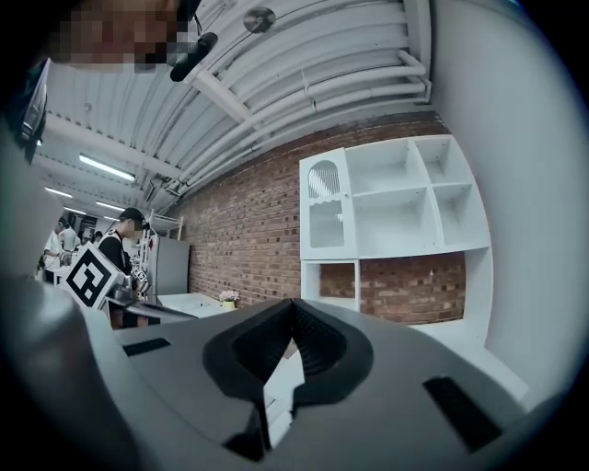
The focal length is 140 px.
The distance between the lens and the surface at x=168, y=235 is 249.9 cm.
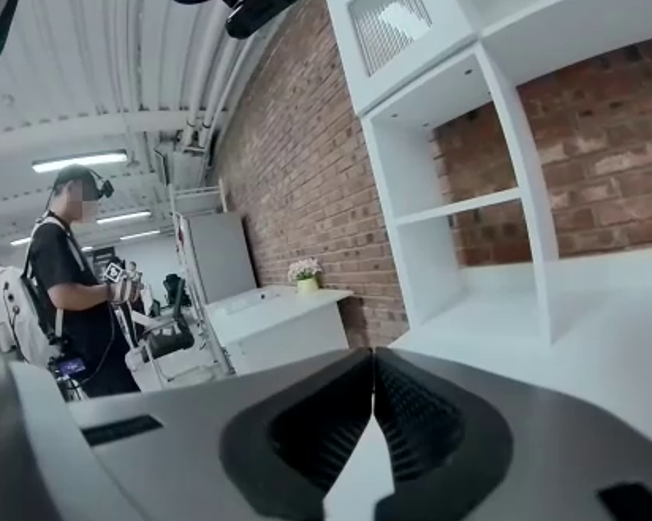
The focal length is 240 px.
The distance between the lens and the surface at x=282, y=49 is 117.2 cm.
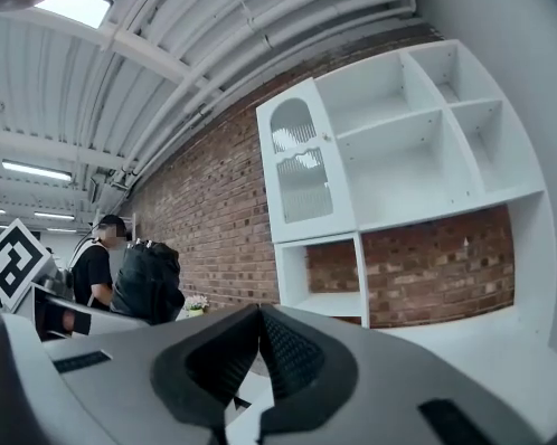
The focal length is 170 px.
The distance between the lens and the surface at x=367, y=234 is 71.7 cm.
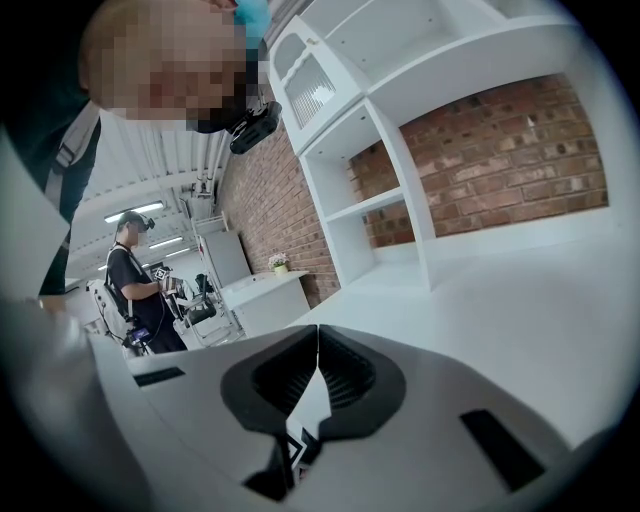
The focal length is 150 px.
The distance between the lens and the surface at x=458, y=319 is 19.6 cm.
